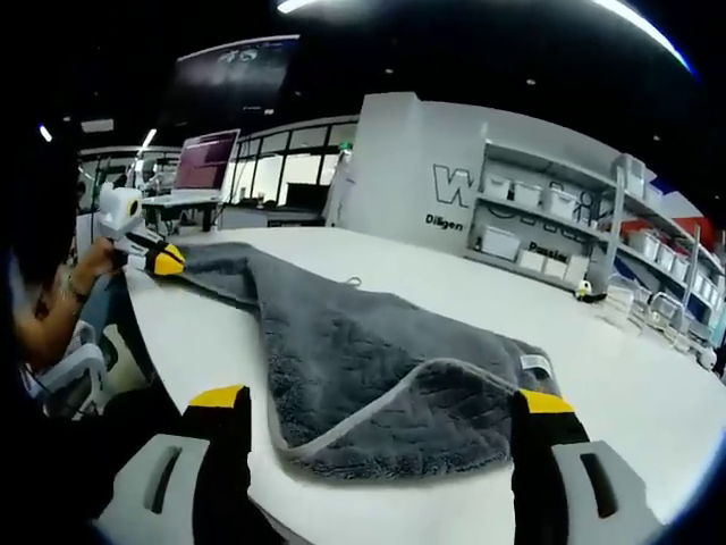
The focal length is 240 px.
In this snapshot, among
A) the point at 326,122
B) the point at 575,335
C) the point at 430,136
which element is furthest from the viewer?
the point at 326,122

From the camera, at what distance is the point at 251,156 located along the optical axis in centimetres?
452.8

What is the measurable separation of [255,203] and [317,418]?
282.1cm

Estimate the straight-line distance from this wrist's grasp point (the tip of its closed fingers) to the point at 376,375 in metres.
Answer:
0.06

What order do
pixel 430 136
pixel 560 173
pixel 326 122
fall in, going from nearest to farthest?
pixel 560 173 → pixel 430 136 → pixel 326 122

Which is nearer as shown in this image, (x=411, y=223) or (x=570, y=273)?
(x=570, y=273)

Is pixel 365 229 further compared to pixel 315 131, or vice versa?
pixel 315 131

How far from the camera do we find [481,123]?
7.369 feet

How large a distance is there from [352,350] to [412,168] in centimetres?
296.4

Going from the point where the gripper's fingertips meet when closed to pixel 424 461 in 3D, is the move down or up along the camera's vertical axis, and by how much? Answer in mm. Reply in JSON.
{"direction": "down", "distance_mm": 50}

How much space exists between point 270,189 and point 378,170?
2.84 metres

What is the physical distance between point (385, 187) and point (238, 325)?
2.94 m

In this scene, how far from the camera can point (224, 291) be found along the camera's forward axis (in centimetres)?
28.7

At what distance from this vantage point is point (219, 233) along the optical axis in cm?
70.9

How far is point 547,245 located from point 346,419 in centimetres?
290.2

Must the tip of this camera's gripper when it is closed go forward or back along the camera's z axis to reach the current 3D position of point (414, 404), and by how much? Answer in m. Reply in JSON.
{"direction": "forward", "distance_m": 0.028}

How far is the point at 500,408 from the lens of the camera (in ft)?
0.46

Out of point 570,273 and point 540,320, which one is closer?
point 540,320

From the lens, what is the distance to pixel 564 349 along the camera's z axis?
0.30 metres

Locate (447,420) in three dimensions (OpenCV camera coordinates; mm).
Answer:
(49, 97, 145)

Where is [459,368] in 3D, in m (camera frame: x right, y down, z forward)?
(0.061, 0.063, 0.163)

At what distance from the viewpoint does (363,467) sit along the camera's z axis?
0.10 m

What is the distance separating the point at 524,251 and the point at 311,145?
3.98 m

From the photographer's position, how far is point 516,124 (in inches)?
80.85

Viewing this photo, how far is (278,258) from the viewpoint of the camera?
0.50 m

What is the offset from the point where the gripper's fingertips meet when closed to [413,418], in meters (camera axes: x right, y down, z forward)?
(0.013, 0.037, 0.017)

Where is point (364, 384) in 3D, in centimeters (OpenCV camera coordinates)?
(-1.0, 7.8, 17.6)
